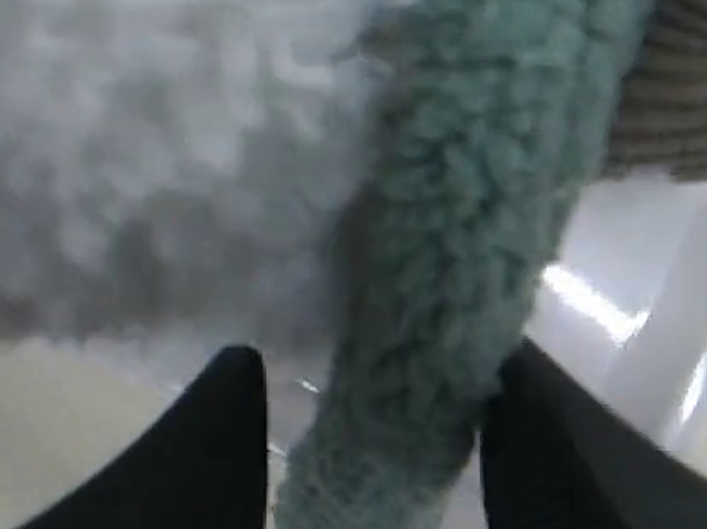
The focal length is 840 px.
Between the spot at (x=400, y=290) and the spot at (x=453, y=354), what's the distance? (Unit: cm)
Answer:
1.0 centimeters
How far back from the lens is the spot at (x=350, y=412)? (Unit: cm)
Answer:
11.4 centimeters
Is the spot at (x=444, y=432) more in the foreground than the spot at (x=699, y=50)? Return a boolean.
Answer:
false
